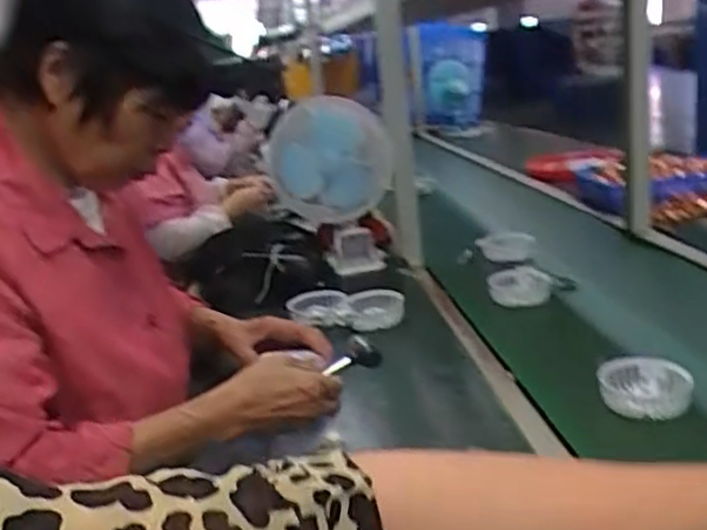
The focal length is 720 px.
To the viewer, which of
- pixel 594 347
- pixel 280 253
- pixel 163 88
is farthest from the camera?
pixel 280 253

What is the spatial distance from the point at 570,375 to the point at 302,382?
1.668 feet

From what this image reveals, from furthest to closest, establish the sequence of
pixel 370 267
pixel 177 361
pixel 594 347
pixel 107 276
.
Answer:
pixel 370 267
pixel 594 347
pixel 177 361
pixel 107 276

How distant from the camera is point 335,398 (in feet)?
2.385

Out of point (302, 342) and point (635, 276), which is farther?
point (635, 276)

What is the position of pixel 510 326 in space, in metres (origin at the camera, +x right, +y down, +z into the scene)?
(0.237, 0.093, 1.083)

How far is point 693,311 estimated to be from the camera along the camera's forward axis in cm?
108.2

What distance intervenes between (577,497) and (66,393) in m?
0.505

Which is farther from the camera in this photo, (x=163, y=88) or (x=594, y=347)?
(x=594, y=347)

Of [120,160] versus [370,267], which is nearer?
[120,160]

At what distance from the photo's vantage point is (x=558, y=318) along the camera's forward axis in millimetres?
1034

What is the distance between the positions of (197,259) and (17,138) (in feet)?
2.181

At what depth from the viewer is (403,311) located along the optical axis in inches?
40.46

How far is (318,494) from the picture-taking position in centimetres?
31.6

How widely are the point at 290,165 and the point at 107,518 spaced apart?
42.40 inches

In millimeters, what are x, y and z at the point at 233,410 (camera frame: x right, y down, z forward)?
(-114, 139, 682)

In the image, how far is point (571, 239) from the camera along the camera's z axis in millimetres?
1370

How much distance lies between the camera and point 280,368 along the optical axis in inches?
27.08

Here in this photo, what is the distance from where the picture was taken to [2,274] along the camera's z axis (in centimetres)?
64.5

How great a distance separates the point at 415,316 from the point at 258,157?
4.975ft

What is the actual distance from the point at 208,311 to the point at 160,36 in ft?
1.304

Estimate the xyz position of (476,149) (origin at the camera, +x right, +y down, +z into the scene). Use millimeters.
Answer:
(395, -373, 2313)

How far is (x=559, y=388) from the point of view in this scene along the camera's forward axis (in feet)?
3.473
